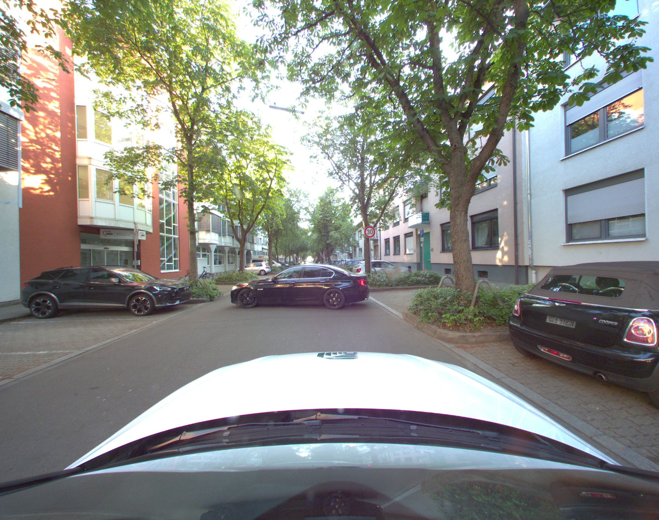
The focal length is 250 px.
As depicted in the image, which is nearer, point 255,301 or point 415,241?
point 255,301

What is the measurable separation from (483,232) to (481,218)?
96 cm

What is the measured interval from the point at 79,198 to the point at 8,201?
3144 mm

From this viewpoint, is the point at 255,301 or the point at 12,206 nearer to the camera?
the point at 255,301

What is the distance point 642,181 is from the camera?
6701 mm

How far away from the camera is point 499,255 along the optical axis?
11.8 metres

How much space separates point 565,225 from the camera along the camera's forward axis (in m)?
8.80

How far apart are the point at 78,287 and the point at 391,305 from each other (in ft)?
31.6

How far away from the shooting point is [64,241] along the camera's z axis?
11134mm

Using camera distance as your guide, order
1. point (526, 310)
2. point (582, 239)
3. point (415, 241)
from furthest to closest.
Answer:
1. point (415, 241)
2. point (582, 239)
3. point (526, 310)

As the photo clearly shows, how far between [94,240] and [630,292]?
22871 mm

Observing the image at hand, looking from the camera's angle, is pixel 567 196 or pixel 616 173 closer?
pixel 616 173

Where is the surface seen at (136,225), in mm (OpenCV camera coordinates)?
(-10983, -1822, 13708)

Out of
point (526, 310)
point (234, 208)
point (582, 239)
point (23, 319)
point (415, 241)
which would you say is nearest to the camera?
point (526, 310)

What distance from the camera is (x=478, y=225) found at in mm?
14001

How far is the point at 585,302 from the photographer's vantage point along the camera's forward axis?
2.84 meters

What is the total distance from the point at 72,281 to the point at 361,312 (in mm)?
8787

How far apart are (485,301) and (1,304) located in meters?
15.1

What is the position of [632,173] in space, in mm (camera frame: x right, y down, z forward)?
(8406, -2363, 6951)

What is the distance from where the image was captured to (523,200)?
10.3 metres

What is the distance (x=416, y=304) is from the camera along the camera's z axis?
6187 mm

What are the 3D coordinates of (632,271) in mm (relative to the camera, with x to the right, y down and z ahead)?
(3285, 141, 2713)

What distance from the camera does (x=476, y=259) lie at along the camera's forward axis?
1347 centimetres
